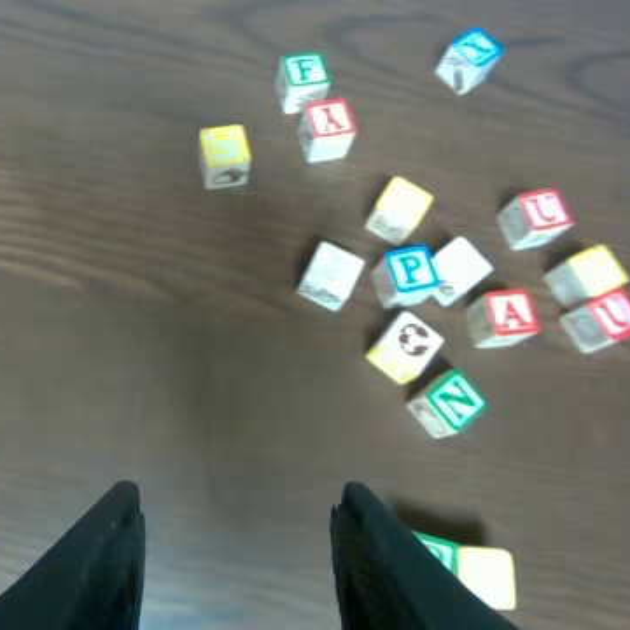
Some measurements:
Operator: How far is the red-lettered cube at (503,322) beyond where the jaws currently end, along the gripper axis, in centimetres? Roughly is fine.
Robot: approximately 25 cm
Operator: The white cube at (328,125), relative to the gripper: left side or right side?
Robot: right
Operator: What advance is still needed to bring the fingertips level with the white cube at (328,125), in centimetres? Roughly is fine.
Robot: approximately 34 cm
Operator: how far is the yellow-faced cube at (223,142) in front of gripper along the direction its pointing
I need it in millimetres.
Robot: approximately 325 mm
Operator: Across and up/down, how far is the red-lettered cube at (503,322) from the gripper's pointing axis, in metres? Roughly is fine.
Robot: right 0.17 m, down 0.09 m
